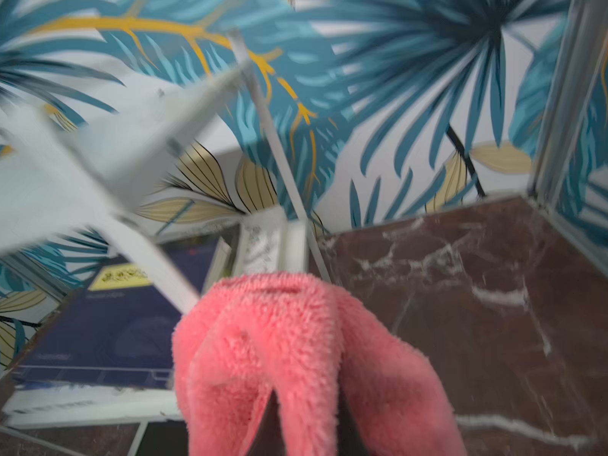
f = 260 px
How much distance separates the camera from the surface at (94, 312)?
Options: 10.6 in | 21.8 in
10.6 in
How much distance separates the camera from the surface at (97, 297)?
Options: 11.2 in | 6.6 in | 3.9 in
11.2 in
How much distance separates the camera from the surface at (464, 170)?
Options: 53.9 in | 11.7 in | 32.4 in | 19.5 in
19.5 in
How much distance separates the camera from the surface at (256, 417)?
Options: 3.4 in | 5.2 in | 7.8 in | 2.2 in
3.4 in
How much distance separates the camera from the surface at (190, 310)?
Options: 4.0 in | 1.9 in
4.0 in
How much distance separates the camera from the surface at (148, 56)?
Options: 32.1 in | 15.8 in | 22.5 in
15.8 in
